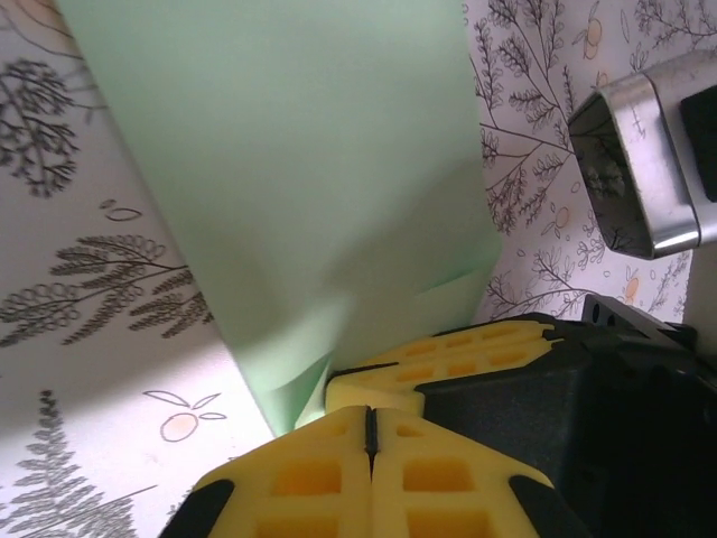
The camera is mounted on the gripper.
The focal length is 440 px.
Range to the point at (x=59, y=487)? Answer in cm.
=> 9.6 cm.
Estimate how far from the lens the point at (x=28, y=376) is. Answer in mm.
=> 87 mm.
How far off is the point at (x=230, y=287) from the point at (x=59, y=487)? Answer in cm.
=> 5.7 cm.
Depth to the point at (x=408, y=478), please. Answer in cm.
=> 7.0 cm.
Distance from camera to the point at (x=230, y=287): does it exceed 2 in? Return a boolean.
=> True
